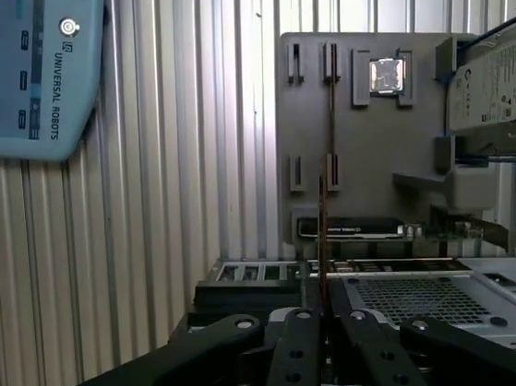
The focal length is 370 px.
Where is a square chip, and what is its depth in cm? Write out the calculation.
Pixel: (388, 76)
Edge pixels: (387, 58), (387, 94)
Size in the image = 94 - 58 = 36 px
Real size ≈ 3.5 cm
Distance = focal length × real size / size in the image = 370 × 3.5 / 36 = 36.0 cm
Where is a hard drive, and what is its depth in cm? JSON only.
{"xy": [503, 93], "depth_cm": 28.4}
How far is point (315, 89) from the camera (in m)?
0.370
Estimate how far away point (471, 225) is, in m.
0.327
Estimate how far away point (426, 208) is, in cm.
38.7
